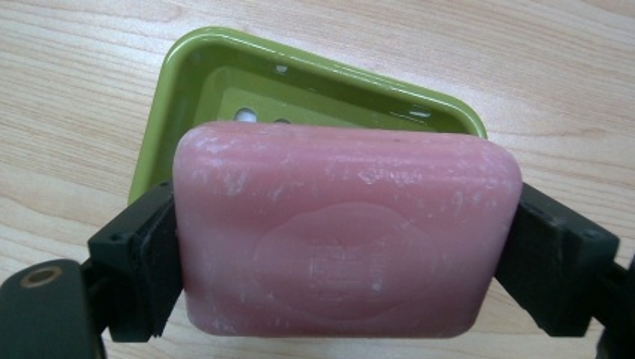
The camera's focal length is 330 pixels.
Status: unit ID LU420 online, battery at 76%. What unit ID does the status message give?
LU420
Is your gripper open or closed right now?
It is closed on the soap, with the fingers held apart by the bar's width.
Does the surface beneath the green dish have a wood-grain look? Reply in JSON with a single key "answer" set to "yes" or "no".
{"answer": "yes"}
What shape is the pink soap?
The soap is a rectangular block with rounded corners.
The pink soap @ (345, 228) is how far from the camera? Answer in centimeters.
6.8 cm
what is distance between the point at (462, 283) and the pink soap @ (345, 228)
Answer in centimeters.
3.2 cm
